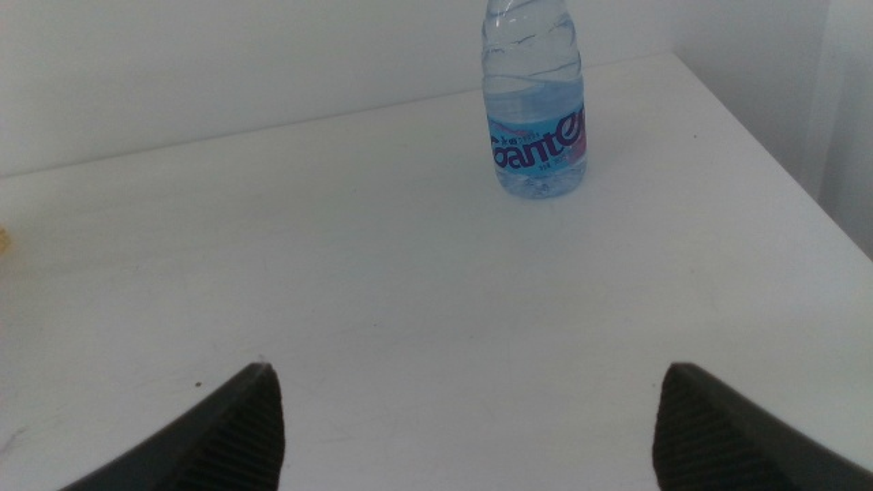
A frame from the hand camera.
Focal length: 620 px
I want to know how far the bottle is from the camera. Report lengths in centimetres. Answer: 37.3 cm
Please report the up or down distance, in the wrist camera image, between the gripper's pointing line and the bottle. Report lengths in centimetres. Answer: 4.5 cm up
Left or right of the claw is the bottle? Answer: right
